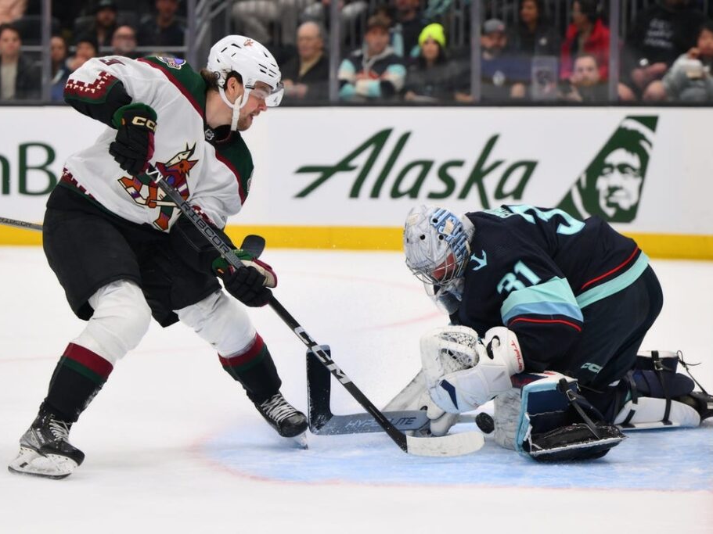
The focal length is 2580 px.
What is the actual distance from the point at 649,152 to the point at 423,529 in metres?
9.95

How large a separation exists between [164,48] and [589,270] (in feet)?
33.3

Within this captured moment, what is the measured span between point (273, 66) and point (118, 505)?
1.49 meters

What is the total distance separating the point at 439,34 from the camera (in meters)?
15.4

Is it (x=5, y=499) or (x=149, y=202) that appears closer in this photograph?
(x=5, y=499)

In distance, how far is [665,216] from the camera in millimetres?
14359

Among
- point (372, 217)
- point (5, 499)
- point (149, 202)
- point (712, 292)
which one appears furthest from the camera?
point (372, 217)

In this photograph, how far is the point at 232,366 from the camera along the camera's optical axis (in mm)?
6369

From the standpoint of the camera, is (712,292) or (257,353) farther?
(712,292)

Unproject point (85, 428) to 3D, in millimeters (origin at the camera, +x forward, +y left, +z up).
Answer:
(6484, 681, -407)

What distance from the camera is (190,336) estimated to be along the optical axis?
9.48 m

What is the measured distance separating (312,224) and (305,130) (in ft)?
1.86

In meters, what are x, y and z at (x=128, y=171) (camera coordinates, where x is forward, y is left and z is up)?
(5.78, 0.51, 0.21)

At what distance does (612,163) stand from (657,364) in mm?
7878

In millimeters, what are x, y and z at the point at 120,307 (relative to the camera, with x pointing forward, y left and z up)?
(5538, 506, -87)

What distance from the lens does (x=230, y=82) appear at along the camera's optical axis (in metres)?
6.03

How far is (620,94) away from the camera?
14727 mm

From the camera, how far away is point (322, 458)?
5868 millimetres

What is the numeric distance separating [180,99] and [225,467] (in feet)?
2.99

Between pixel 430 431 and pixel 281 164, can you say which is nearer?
pixel 430 431

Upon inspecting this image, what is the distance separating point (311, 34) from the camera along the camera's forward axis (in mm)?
15533

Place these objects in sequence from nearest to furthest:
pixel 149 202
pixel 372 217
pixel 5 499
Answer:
pixel 5 499, pixel 149 202, pixel 372 217

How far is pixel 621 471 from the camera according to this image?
5548 millimetres
